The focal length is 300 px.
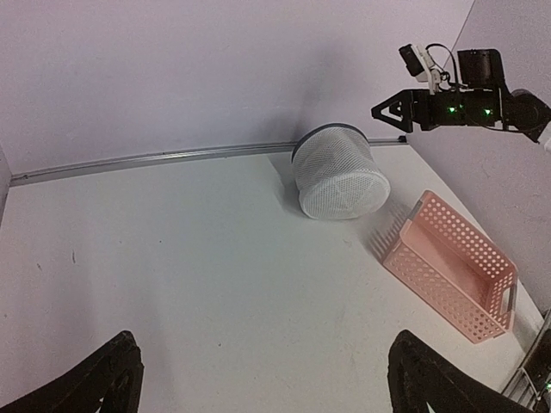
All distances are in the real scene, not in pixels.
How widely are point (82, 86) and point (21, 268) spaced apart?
1.073ft

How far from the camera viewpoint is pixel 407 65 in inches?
15.98

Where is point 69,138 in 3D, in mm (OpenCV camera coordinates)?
(-396, -127, 484)

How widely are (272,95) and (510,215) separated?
0.722 meters

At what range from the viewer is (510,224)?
63.1 cm

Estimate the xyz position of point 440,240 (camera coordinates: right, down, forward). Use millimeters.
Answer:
(396, 89, 597)

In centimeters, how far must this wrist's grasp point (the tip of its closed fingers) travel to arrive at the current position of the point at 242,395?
29.5

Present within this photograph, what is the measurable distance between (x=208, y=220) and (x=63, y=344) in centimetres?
30.9

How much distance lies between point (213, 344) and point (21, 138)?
521 mm

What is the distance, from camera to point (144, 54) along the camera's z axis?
44.3 centimetres

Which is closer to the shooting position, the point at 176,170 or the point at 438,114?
the point at 438,114

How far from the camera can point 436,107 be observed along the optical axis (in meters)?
0.387

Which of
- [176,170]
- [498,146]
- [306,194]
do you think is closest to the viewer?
[306,194]

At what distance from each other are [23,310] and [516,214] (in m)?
1.091

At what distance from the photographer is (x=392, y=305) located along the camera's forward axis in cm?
45.8

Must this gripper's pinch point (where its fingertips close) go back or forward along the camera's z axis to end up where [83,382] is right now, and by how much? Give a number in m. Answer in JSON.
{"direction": "back", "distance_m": 0.035}

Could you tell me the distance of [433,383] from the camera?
0.064 metres

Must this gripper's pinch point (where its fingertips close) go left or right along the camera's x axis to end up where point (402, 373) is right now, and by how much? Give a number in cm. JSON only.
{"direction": "right", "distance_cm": 4.7}

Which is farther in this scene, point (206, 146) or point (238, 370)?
point (206, 146)

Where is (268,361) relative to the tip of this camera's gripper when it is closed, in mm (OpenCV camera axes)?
(0, 161, 262)

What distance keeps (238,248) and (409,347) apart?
15.90 inches

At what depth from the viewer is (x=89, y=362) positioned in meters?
0.066

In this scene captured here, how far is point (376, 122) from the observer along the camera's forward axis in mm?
830

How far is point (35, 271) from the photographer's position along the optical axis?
0.345 meters

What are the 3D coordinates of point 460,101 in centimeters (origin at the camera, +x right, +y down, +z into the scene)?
(28.3, -14.9, 35.5)

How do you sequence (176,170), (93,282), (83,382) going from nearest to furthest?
(83,382), (93,282), (176,170)

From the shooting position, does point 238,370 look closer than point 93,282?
Yes
